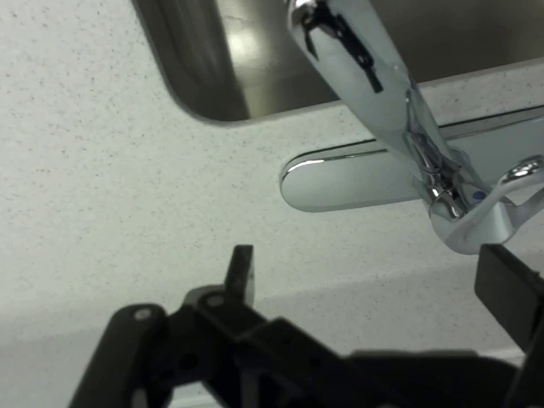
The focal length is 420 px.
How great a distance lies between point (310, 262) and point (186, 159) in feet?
0.541

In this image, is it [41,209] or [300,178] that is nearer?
[300,178]

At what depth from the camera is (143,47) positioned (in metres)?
0.278

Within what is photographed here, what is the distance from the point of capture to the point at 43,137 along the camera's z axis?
31.8cm

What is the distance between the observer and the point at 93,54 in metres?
0.280

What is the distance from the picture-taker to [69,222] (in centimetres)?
37.3

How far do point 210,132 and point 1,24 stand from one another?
0.477ft

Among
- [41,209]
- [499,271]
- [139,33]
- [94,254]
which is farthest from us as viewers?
[94,254]

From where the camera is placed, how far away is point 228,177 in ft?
1.134

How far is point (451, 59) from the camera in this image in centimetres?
30.5

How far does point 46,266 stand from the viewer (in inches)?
16.01

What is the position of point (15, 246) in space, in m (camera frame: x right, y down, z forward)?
(-0.236, 0.039, 0.389)

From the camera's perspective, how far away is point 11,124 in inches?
12.23

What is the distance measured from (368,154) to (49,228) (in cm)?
28.6

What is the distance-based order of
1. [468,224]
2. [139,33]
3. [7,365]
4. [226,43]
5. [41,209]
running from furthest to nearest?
[7,365] > [41,209] > [226,43] > [139,33] > [468,224]

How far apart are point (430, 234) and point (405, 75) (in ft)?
0.896

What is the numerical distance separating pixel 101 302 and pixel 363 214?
0.288 metres

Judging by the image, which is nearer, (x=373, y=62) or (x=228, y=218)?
(x=373, y=62)

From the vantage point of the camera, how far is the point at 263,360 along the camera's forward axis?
3.46 inches

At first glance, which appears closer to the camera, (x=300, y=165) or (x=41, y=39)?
(x=41, y=39)

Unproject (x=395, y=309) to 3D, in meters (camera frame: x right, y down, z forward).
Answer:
(0.121, 0.103, 0.403)

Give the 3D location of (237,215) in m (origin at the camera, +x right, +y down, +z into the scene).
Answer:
(-0.031, 0.010, 0.372)

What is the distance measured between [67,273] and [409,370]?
399mm
